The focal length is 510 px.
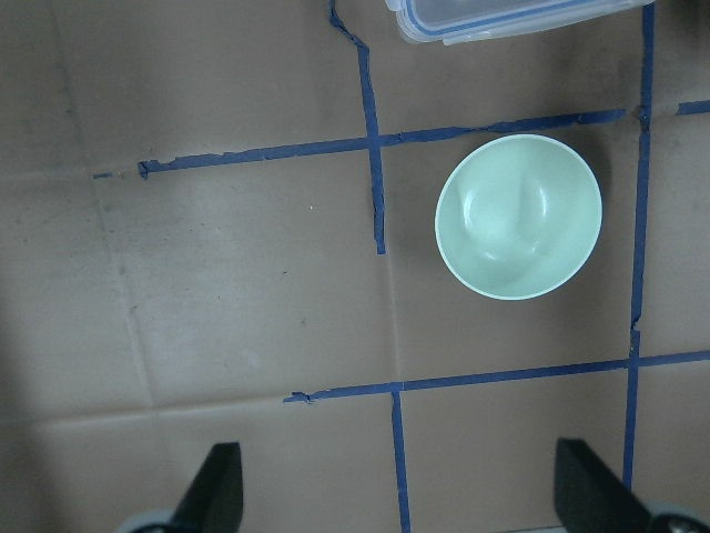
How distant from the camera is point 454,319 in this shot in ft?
1.61

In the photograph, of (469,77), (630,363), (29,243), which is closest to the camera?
(469,77)

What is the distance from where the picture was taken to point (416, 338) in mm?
497

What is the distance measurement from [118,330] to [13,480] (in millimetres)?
216

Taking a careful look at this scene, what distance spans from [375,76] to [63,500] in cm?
53.7

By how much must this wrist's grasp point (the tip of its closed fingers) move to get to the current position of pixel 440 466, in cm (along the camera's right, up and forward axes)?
(7.2, -15.3, 37.7)

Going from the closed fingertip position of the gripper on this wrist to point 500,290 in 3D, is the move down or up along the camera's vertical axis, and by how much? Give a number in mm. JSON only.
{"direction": "up", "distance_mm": 37}

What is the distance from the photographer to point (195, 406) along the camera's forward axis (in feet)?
1.69

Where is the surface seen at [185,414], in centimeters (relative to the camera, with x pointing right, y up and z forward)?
(-17.7, -15.3, 51.6)

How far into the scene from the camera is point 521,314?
0.49 meters

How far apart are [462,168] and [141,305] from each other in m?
0.32

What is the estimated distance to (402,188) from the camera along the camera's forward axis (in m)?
0.46

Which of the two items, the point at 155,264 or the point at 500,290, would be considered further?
the point at 155,264

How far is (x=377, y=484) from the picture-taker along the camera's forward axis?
0.54 meters

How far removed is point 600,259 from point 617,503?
0.41 metres

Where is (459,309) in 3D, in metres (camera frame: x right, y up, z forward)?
(0.094, -0.044, 0.490)

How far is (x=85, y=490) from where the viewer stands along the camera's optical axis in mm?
539

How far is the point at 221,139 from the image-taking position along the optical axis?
1.456ft

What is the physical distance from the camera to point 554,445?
531 mm

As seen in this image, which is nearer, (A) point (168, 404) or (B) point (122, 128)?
(B) point (122, 128)

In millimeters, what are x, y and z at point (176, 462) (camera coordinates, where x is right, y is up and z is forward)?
(-192, -207, 531)

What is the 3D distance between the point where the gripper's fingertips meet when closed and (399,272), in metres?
0.32

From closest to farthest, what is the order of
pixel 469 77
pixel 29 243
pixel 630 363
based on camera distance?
1. pixel 469 77
2. pixel 29 243
3. pixel 630 363

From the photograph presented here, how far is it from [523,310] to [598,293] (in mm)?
73

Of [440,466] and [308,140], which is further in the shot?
[440,466]

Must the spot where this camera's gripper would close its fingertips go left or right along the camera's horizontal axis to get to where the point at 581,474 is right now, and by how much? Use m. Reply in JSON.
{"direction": "right", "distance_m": 0.044}

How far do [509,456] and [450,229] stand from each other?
10.25 inches
